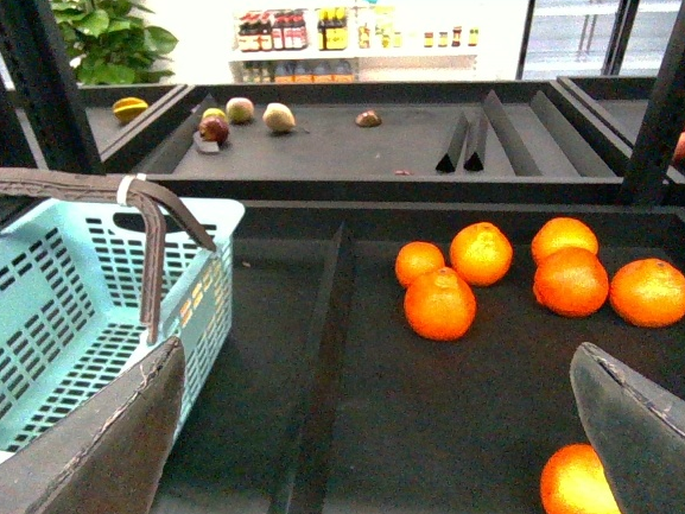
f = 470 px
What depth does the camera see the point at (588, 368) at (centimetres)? The camera is 9.4 cm from the point at (588, 368).
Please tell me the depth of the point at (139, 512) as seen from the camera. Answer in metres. That's 0.084 m.
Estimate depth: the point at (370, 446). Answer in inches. Looks like 20.9 in.
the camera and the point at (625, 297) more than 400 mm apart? Yes
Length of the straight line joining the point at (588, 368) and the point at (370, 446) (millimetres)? About 476 mm, straight-line.
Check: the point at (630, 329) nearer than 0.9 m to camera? Yes
